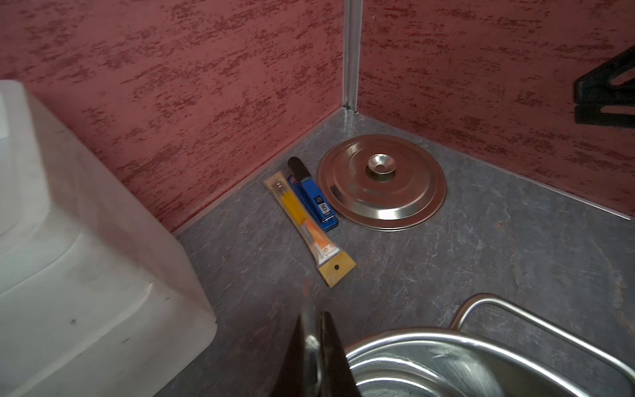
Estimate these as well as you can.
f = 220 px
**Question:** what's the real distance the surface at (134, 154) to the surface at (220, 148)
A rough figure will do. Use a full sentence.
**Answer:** A string stretched from the surface at (134, 154) to the surface at (220, 148) would measure 6 in.

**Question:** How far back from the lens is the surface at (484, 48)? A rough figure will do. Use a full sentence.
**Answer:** The surface at (484, 48) is at a depth of 17 in.

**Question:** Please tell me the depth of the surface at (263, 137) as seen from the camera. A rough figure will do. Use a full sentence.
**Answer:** The z-distance from the camera to the surface at (263, 137) is 21 in.

